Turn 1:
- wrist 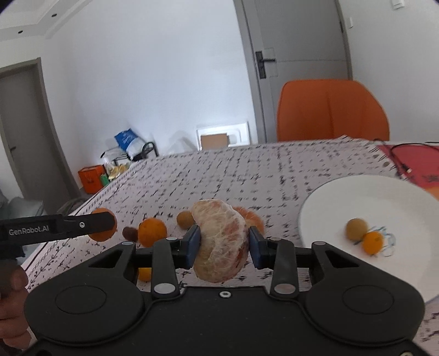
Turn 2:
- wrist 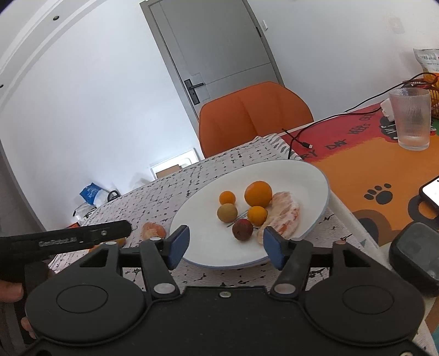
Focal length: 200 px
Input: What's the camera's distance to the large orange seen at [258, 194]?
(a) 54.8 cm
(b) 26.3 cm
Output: b
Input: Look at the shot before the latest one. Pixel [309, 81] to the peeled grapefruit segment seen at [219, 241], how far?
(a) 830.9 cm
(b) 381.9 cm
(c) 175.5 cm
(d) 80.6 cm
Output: d
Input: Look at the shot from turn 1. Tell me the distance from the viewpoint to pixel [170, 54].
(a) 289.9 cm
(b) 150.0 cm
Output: b
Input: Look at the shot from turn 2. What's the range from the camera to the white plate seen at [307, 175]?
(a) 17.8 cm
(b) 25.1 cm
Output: b
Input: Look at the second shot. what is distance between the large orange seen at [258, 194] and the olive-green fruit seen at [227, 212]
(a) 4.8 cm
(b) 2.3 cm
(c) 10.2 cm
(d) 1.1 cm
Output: a
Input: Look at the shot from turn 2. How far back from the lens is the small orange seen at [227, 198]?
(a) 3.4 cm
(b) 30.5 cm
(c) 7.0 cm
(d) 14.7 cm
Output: b
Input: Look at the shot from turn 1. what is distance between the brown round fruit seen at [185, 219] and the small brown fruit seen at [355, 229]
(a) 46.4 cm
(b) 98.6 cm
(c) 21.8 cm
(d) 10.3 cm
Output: c
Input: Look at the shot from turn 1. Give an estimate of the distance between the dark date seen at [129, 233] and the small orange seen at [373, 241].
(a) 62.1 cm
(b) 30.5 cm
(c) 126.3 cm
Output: b
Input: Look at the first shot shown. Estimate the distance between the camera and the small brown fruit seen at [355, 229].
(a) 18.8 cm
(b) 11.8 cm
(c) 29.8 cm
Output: a
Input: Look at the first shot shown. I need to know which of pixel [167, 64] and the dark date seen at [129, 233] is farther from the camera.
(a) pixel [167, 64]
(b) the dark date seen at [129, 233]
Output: a
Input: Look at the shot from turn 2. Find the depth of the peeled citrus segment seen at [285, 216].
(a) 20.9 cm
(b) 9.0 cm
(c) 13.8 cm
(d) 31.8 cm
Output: a
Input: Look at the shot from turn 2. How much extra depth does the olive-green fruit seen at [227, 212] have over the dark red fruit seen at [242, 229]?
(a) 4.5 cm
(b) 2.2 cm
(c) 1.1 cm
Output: a
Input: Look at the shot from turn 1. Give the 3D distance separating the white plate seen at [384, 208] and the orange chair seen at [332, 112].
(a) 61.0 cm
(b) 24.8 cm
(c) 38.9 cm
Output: a
